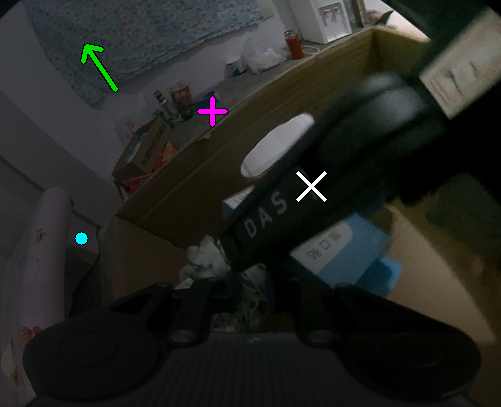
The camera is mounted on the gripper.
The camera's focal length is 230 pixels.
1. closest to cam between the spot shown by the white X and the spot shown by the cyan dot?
That would be the spot shown by the white X.
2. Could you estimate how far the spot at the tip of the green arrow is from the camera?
83.3 cm, roughly.
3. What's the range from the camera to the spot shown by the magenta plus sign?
122.4 cm or so.
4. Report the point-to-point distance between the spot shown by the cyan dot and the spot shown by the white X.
Best guess: 139.9 cm.
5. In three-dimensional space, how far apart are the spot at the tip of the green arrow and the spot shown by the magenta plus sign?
Around 92.0 cm.
